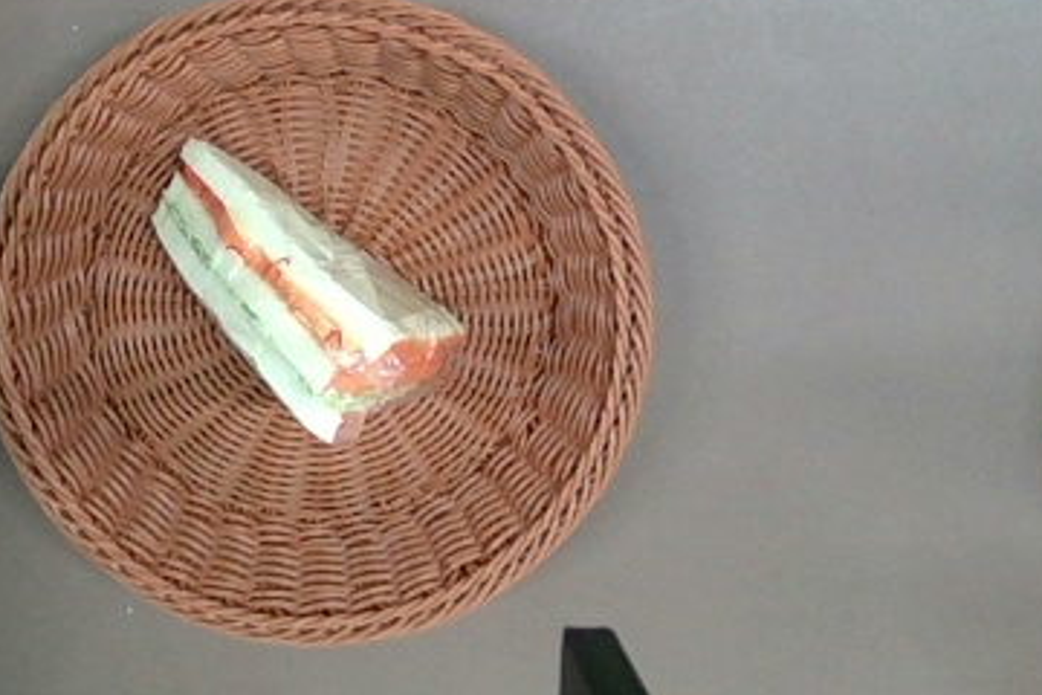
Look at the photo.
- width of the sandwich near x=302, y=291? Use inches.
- 2.5 inches
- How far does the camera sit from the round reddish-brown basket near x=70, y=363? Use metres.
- 0.507 metres
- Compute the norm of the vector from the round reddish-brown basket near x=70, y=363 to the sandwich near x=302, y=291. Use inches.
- 5.1 inches
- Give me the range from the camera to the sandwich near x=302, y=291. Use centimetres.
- 45.1 centimetres
